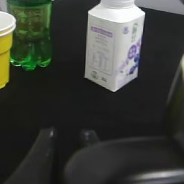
Prompt: Judging from the image, how far is the small white carton near [113, 38] from pixel [78, 28], in millimetres? Use a full sentence.
Response: A straight line from the small white carton near [113, 38] to pixel [78, 28] would be 215 mm long.

Prompt: For this image, is the small white carton near [113, 38] less than 500 mm away from the camera? Answer yes or no.
Response: yes

Prompt: Who's closer to the camera, pixel [182, 48] or pixel [141, 133]? Use a full sentence.
Response: Between pixel [182, 48] and pixel [141, 133], the lens is nearest to pixel [141, 133].

Prompt: Determine the distance from pixel [169, 77] to pixel [65, 101]. Give it in millimetres. Use a full sentence.
Response: Measured in 3D, the distance from pixel [169, 77] to pixel [65, 101] is 156 mm.

Prompt: please estimate depth for pixel [138, 43]
Give it in millimetres. Use a full sentence.
Response: The depth of pixel [138, 43] is 412 mm.

Prompt: What's the distance from my viewpoint to pixel [169, 77], in millimetres? Use a full sentence.
Response: From the lens, pixel [169, 77] is about 454 mm away.

